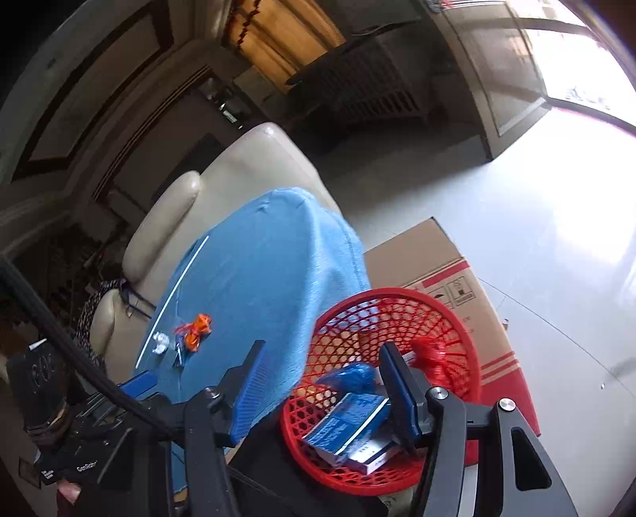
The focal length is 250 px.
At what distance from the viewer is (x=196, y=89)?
3119 millimetres

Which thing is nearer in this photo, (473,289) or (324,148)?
(473,289)

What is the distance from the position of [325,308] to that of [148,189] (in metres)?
5.04

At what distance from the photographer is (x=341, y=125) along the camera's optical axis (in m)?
2.29

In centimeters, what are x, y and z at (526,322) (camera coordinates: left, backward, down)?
(-64.8, -56.4, 13.4)

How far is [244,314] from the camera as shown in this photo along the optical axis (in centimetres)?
37.0

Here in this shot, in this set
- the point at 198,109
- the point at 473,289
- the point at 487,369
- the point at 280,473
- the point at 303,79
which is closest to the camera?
the point at 280,473

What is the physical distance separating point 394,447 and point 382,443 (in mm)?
15

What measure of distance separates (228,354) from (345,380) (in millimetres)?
178

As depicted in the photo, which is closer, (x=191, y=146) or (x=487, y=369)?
(x=487, y=369)

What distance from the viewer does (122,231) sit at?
3200 mm

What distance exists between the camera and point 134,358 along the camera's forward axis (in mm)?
957

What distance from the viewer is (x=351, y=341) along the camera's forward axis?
0.35 m

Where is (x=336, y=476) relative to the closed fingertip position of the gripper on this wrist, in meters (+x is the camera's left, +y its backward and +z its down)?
(-0.014, -0.071, 0.173)

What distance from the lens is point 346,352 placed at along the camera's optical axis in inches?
13.61

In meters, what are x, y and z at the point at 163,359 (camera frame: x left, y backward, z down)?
(0.403, -0.505, 0.202)

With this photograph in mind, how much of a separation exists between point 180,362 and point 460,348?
0.49 m

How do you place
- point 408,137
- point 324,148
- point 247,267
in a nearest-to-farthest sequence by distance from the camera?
1. point 247,267
2. point 408,137
3. point 324,148

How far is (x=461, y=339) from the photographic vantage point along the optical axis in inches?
8.09

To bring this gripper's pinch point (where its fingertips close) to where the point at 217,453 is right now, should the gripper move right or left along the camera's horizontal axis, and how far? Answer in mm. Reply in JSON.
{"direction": "left", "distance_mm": 29}

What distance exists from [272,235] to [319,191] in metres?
0.63

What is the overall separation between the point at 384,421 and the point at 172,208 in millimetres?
940

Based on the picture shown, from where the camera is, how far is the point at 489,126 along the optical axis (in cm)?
85.2

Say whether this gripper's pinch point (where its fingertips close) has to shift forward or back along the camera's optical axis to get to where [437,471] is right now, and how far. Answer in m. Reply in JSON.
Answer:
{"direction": "back", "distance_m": 0.085}

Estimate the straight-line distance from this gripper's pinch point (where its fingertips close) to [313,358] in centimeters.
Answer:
22.1

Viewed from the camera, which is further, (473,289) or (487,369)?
(473,289)

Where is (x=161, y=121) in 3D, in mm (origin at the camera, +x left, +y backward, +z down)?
(3054, -3143, -3005)
